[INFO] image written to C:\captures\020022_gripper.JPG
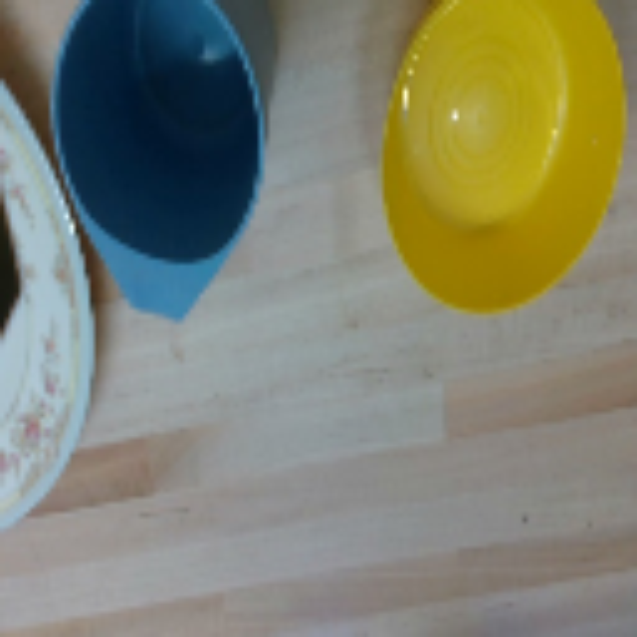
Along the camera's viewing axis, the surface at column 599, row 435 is 0.406 m out.
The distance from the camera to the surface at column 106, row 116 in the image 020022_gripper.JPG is 0.300 m.
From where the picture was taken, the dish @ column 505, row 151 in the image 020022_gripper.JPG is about 0.344 m away.
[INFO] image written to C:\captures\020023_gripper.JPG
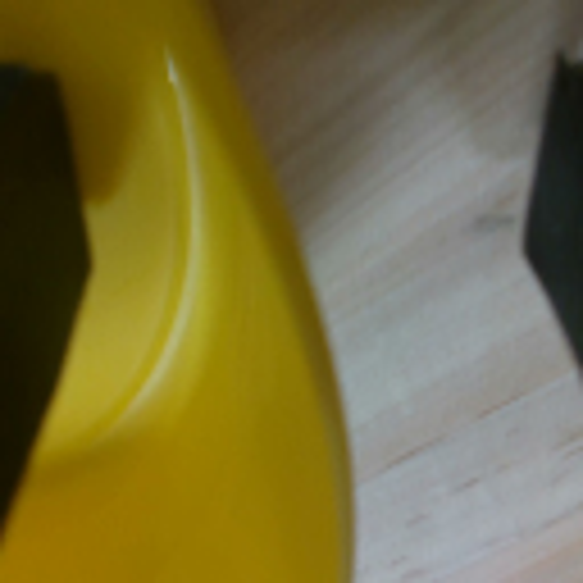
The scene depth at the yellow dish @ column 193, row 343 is 0.082 m.
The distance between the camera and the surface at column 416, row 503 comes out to 0.115 m.
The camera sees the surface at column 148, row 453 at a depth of 0.089 m.
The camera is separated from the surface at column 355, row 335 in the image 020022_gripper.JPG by 0.379 m.
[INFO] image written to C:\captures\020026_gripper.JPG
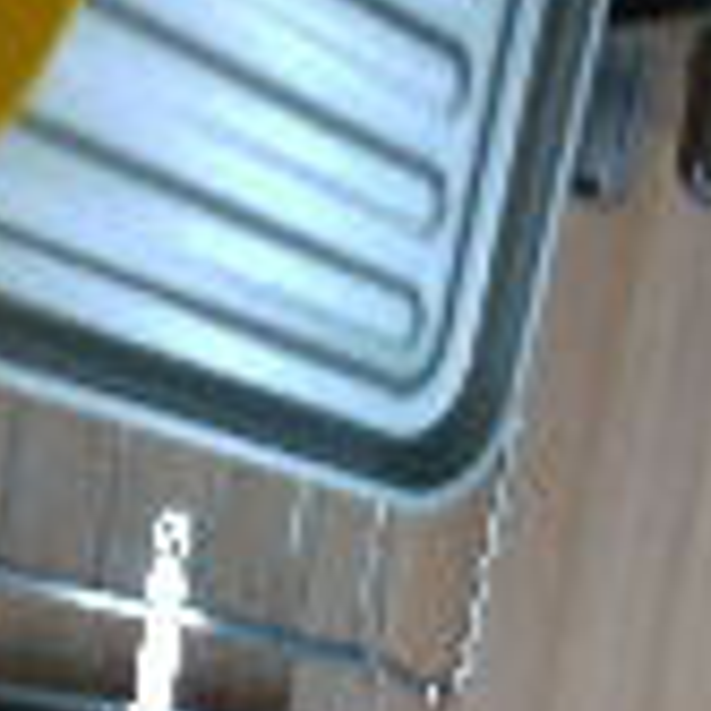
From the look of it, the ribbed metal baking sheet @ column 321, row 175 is 0.241 m from the camera.
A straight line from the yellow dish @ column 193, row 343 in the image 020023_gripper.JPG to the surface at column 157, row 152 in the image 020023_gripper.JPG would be 0.022 m long.
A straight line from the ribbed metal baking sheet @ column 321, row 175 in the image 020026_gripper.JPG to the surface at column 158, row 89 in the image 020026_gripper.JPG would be 0.039 m long.
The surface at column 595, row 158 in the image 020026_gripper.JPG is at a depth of 0.313 m.
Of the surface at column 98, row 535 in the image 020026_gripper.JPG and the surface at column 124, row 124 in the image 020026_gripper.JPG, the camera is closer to the surface at column 124, row 124 in the image 020026_gripper.JPG.
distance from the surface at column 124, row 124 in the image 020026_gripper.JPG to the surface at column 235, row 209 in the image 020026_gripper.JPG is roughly 0.027 m
